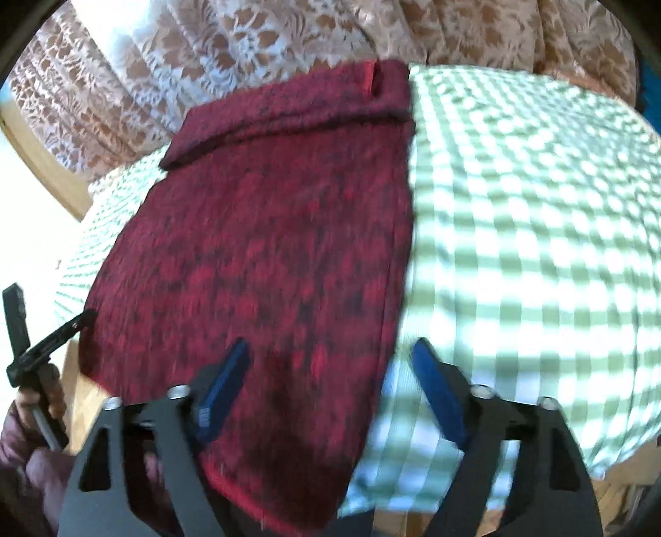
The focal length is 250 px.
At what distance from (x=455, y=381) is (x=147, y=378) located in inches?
7.72

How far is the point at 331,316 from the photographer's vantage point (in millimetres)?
130

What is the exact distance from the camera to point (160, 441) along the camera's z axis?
1.81 inches

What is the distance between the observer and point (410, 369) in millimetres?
115

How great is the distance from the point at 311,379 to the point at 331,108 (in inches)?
10.92

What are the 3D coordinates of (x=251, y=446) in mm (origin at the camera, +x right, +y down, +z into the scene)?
(-42, 90, 108)

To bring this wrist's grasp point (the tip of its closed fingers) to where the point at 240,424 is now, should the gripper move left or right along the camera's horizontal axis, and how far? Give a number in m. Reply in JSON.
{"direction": "left", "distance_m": 0.051}

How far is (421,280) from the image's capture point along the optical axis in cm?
13.1

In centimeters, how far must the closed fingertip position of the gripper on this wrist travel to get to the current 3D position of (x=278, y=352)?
2.9

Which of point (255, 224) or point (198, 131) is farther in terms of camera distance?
point (198, 131)

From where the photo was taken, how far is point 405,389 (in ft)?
0.367

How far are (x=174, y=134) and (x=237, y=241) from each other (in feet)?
2.268

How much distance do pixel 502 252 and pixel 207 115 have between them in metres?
0.465

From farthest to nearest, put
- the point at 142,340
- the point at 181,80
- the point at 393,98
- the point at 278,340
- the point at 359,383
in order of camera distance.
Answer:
the point at 181,80 → the point at 393,98 → the point at 142,340 → the point at 278,340 → the point at 359,383

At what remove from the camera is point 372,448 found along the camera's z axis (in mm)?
103

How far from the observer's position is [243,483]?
9.5 centimetres

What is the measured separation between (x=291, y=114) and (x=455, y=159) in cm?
20.8

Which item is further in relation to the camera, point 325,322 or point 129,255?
point 129,255

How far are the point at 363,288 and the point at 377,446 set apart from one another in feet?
0.269

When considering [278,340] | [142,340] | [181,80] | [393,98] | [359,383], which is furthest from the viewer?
[181,80]

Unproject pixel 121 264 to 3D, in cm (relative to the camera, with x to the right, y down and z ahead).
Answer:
(-25.8, -1.4, 23.4)

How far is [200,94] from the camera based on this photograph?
45.2 cm

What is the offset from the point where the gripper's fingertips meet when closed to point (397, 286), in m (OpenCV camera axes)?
(0.033, -0.031, 0.001)

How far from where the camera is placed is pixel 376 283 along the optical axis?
0.132m

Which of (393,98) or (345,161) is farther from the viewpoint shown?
(393,98)

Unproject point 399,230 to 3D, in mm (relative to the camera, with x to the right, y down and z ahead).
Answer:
(40, -27, 145)

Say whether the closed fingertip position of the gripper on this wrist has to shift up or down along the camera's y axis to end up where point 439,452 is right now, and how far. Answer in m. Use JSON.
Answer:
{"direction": "down", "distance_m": 0.047}
